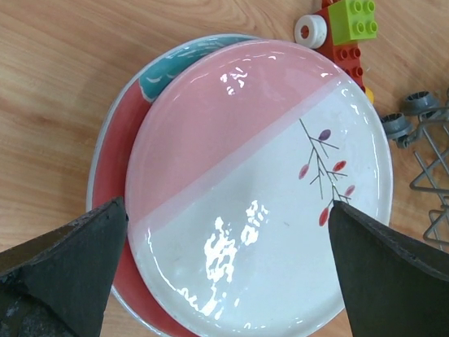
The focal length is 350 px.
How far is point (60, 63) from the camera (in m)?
0.212
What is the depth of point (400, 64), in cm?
38.1
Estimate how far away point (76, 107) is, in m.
0.217
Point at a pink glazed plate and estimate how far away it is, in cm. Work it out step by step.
Location: (261, 142)
Opposite edges: (184, 326), (324, 58)
Size in the image = √((324 - 184)² + (326 - 58)²) = 302 px
Actual size ≈ 20.5 cm
Depth = focal length × actual size / size in the image = 350 × 20.5 / 302 = 23.8 cm
